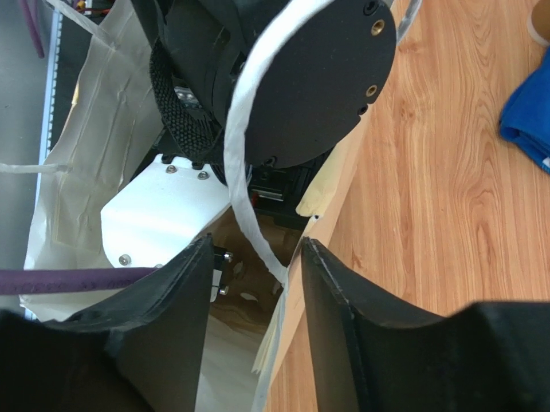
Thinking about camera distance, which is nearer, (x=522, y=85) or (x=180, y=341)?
(x=180, y=341)

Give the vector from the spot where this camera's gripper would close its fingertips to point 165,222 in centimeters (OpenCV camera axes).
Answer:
(-4.4, -0.9, 2.2)

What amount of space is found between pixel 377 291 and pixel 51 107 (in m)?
0.464

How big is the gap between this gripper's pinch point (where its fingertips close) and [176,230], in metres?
0.044

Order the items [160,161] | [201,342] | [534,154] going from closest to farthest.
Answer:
[201,342]
[160,161]
[534,154]

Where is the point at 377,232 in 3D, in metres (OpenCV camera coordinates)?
(0.121, 0.031, 0.445)

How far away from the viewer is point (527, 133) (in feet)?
1.449

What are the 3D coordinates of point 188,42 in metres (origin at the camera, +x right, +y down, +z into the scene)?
(-0.026, -0.049, 0.109)

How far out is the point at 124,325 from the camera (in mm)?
64

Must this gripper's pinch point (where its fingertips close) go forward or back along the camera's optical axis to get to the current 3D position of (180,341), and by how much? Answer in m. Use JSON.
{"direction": "back", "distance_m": 0.057}

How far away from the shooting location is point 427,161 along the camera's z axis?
46.3 cm

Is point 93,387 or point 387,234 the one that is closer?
point 93,387

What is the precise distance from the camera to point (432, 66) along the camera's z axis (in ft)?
1.580

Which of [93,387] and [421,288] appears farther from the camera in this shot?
[421,288]

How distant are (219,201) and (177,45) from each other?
85 millimetres

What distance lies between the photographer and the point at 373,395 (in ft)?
0.211

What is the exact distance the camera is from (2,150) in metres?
0.414

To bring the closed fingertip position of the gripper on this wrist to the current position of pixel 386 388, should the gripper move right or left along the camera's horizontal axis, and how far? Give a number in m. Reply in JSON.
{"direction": "right", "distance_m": 0.025}

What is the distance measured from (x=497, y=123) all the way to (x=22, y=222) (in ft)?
1.925

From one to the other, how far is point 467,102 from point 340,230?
23.5 centimetres

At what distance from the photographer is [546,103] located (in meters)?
0.446

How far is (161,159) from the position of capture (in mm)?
207

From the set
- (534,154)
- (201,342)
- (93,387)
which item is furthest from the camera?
(534,154)

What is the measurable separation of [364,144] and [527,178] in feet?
0.683

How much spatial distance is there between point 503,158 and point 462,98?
0.298ft

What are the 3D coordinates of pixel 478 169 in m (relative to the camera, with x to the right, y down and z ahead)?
(0.251, -0.046, 0.467)

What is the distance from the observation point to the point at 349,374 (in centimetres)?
7.3
